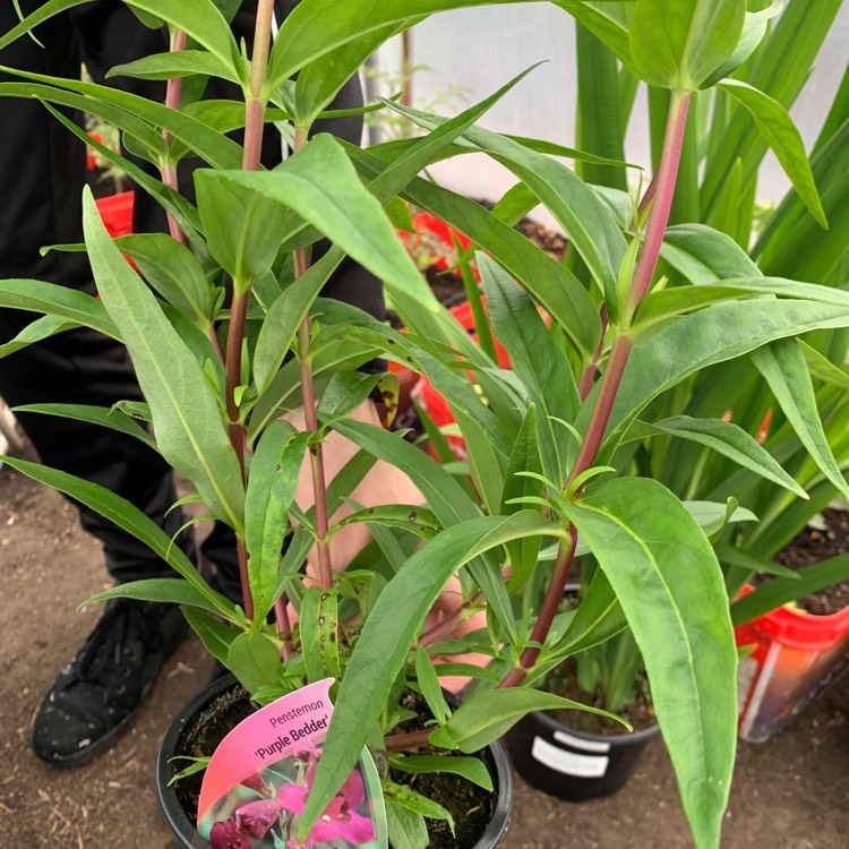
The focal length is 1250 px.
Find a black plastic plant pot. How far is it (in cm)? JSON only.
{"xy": [574, 757], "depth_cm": 112.8}
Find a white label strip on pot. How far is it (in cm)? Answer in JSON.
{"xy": [568, 760], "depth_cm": 113.2}
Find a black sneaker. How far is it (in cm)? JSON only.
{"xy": [105, 680], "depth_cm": 125.6}
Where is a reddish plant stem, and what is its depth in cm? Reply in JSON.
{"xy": [611, 372], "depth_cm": 67.6}
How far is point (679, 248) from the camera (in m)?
0.738
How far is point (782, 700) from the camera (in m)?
1.219
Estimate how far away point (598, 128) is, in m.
0.973
